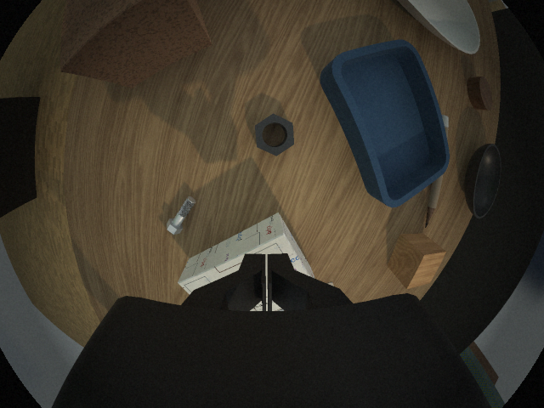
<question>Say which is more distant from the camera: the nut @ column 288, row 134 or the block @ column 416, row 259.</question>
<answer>the block</answer>
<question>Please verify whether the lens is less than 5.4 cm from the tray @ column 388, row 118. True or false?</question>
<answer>false</answer>
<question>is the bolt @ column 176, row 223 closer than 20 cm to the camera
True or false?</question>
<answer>true</answer>
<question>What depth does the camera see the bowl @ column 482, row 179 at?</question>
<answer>15.6 cm</answer>
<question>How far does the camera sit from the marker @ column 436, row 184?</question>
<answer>14.9 cm</answer>
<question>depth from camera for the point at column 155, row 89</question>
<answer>11.4 cm</answer>
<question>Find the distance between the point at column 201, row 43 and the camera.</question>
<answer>9.7 cm</answer>
